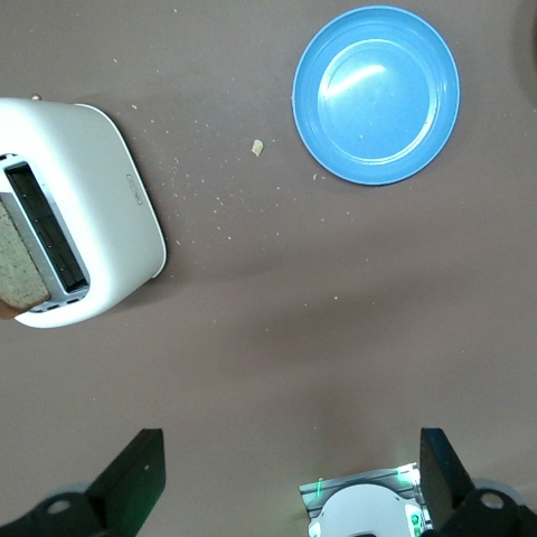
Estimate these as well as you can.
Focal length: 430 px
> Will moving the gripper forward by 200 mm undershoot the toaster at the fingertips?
Yes
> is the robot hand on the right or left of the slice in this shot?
Right
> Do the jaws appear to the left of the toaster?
No
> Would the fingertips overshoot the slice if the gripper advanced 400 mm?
Yes
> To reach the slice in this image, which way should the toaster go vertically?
Down
